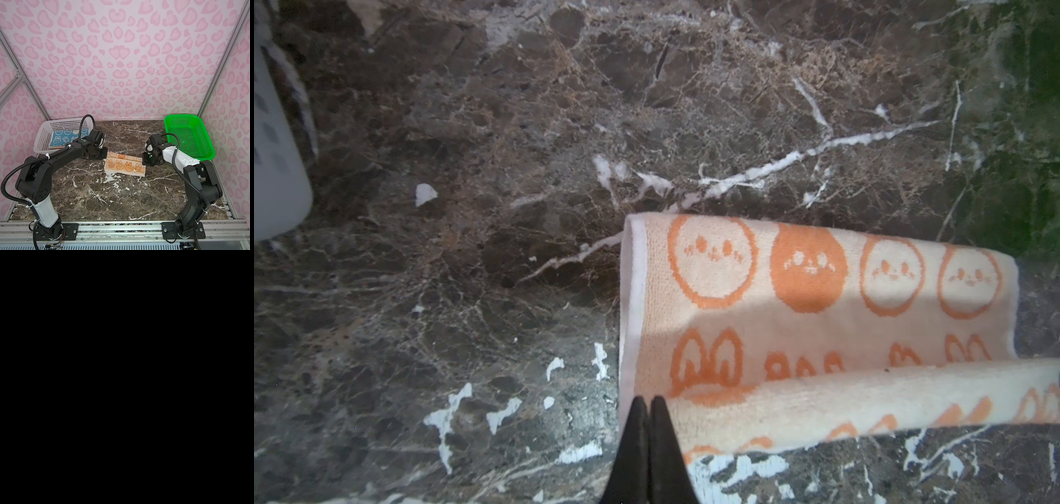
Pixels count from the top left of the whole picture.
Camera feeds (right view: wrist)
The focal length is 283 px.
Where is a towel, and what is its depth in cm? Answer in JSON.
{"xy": [821, 305], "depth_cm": 15.2}
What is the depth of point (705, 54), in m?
0.154
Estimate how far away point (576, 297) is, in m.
0.152
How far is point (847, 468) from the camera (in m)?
0.200
